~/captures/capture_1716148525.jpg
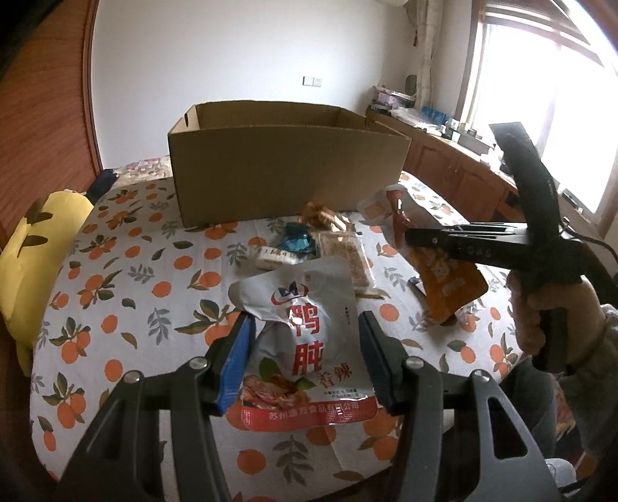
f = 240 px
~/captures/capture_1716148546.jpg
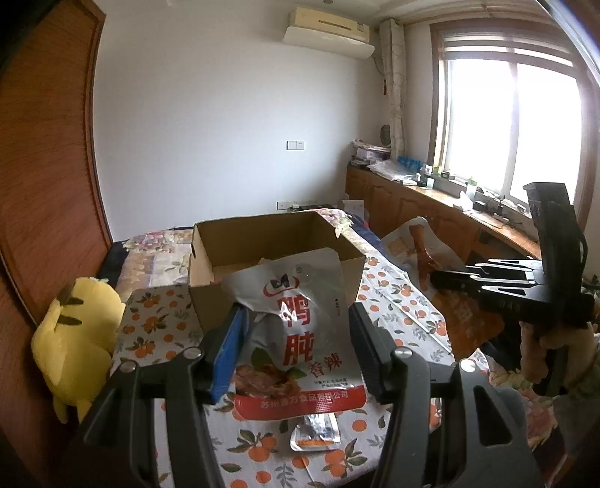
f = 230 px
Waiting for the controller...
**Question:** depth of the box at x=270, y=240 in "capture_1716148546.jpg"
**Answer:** approximately 576 mm

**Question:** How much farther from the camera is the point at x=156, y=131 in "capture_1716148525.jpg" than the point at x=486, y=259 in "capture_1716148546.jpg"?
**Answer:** 419 mm

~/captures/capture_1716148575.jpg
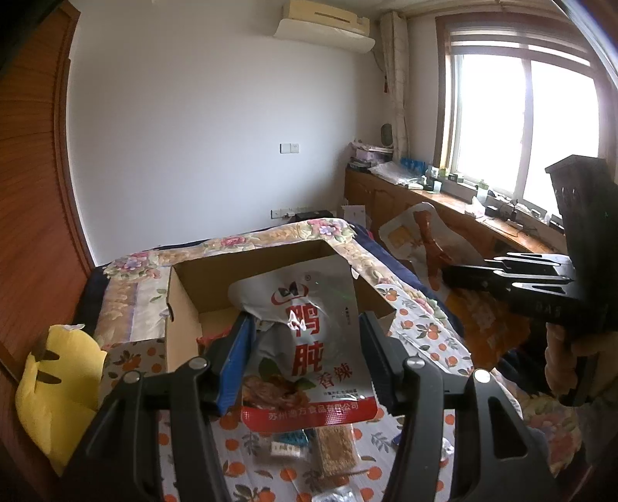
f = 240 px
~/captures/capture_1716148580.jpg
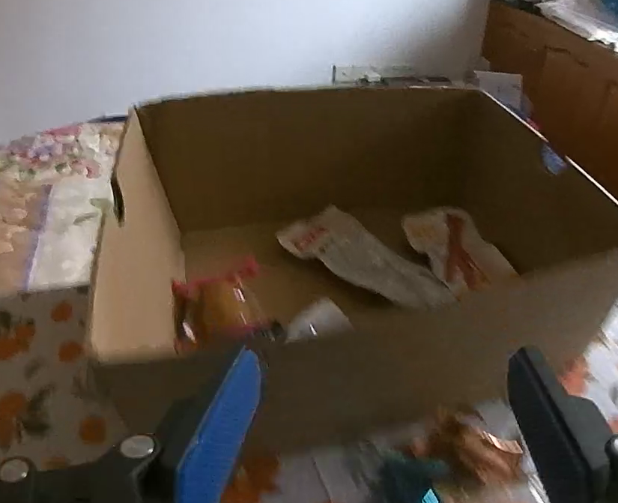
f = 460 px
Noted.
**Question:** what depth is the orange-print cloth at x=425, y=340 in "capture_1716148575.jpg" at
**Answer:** approximately 405 mm

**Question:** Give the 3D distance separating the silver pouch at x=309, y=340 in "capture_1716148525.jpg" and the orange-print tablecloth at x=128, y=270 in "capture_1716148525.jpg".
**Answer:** approximately 219 mm

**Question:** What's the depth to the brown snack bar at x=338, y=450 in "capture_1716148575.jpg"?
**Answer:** approximately 221 mm

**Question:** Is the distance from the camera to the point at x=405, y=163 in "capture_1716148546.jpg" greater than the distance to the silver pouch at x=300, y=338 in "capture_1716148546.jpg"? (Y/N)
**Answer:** Y

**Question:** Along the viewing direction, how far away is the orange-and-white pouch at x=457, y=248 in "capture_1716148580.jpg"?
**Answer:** approximately 372 mm

